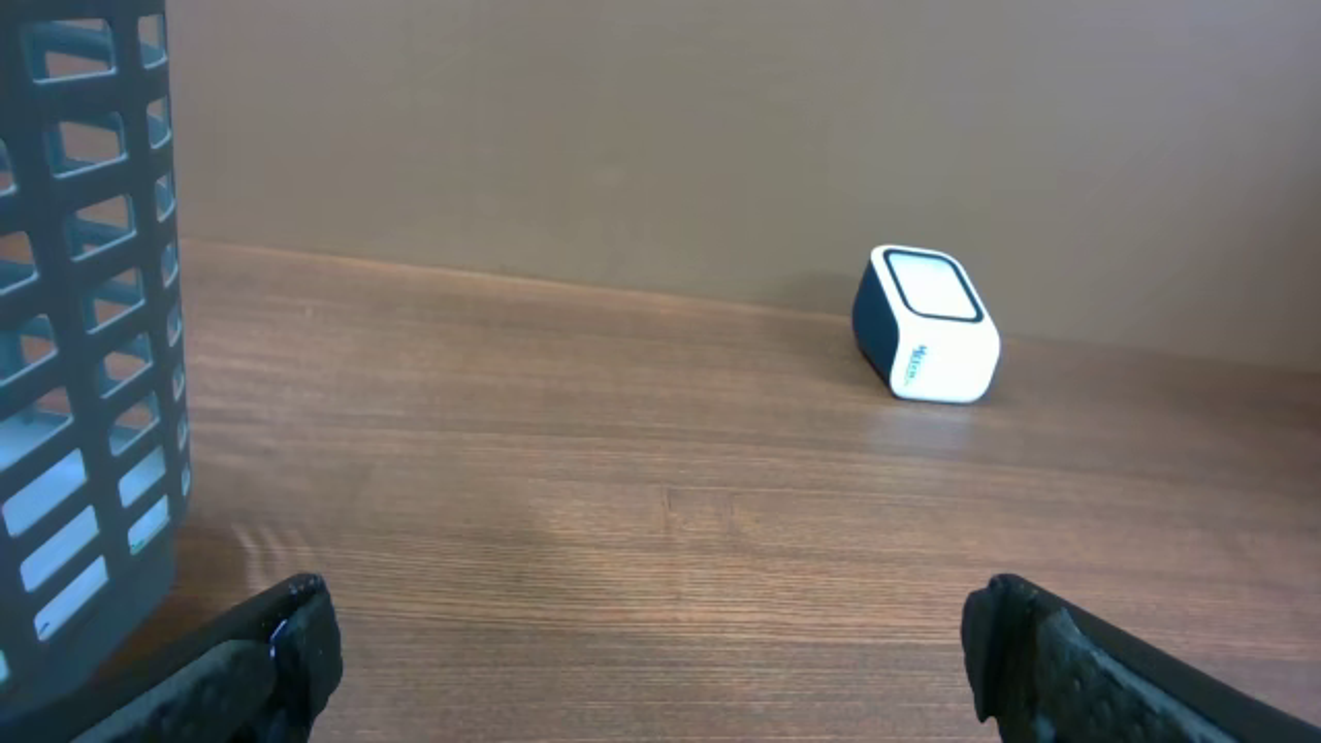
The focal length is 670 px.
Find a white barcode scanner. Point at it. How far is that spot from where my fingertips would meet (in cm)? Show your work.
Where the fingertips would meet: pixel (657, 609), depth ~ 9.5 cm
White barcode scanner: pixel (923, 329), depth ~ 51.5 cm
Forward = object depth - fingertip depth = 51.5 - 9.5 = 42.0 cm
Right of the fingertips ~ 20.1 cm
Down from the fingertips ~ -6.7 cm
Distance = sqrt(forward**2 + right**2 + down**2) = sqrt(42.0**2 + 20.1**2 + (-6.7)**2) = 47.0 cm
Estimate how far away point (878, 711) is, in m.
0.289
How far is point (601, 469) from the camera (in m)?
0.400
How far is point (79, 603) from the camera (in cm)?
21.5
